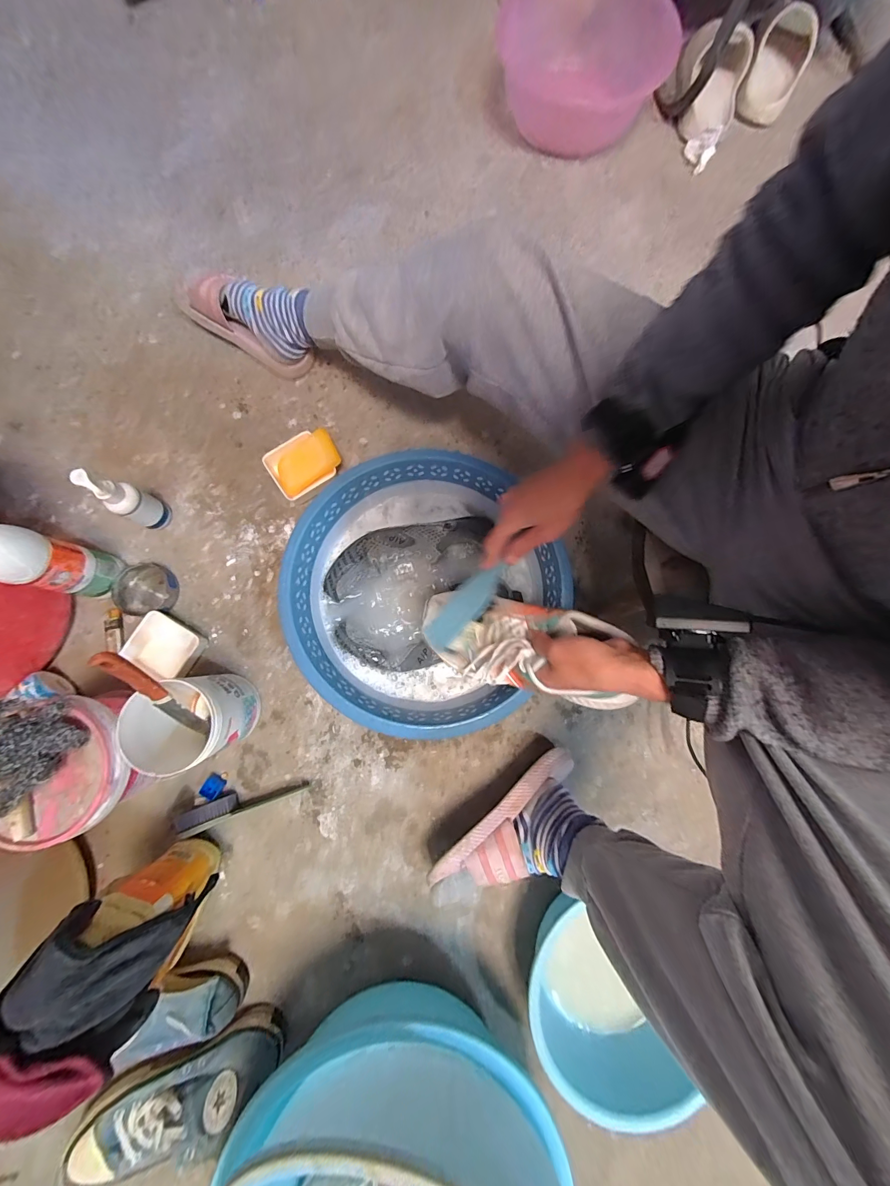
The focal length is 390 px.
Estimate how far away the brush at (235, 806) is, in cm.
53.1
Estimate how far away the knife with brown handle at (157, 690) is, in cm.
45.4
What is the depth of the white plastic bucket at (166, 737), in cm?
50.1
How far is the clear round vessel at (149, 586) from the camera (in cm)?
58.2
